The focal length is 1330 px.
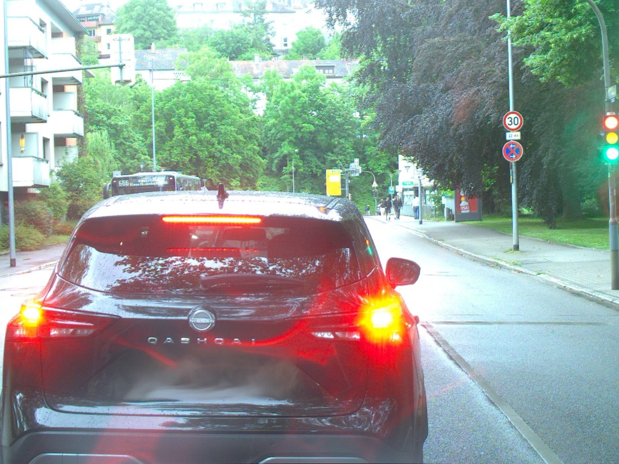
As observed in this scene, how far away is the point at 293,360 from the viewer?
511 cm

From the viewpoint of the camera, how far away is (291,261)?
5.41 metres

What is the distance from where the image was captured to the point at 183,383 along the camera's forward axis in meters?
5.12

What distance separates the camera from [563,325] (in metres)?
17.5

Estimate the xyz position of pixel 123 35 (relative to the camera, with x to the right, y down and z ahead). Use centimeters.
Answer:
(-497, -523, 3555)

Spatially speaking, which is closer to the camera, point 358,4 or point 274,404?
point 274,404

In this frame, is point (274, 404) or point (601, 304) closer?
point (274, 404)

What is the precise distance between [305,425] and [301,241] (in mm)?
723

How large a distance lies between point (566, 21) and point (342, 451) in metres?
28.0

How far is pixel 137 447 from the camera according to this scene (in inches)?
205

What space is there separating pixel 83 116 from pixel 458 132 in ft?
68.1

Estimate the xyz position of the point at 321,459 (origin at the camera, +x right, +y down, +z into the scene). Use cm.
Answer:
(4, 86, 504)

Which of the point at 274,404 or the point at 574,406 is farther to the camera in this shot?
the point at 574,406

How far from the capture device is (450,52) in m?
49.1

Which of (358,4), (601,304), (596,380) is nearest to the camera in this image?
(596,380)

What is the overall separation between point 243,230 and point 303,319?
1.64ft

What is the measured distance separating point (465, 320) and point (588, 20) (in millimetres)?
15586

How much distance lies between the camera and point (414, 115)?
59.5 metres

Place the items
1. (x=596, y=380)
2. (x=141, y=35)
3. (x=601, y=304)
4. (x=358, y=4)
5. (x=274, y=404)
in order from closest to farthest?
(x=274, y=404) < (x=596, y=380) < (x=601, y=304) < (x=141, y=35) < (x=358, y=4)

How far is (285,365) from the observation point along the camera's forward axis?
5.13m

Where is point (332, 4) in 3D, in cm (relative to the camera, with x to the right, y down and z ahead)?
(111, -1087, 6379)

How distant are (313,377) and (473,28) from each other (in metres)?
53.7

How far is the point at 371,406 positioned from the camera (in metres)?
5.20
